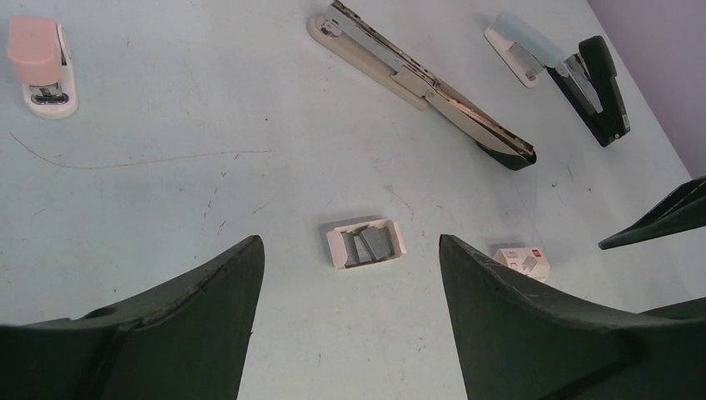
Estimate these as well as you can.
From where the camera sits, does the surface at (529, 232) lie nearer than the surface at (23, 64)? True or false? Answer: false
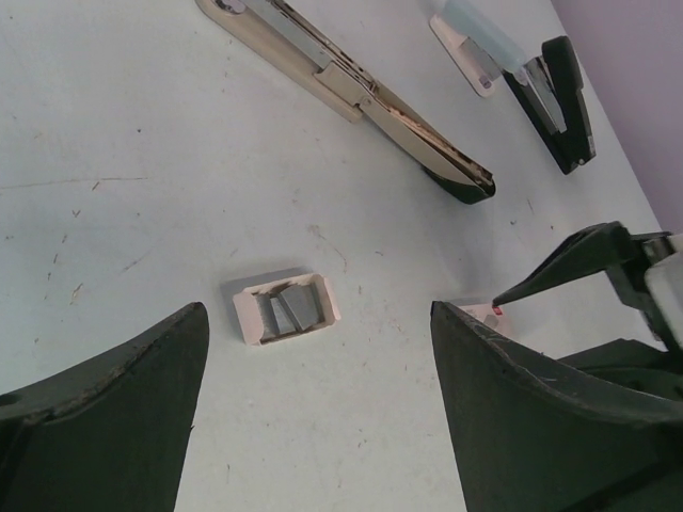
From where the camera sits, does the surface at (4, 333) lie nearer than the surface at (320, 452)? True or false? Answer: true
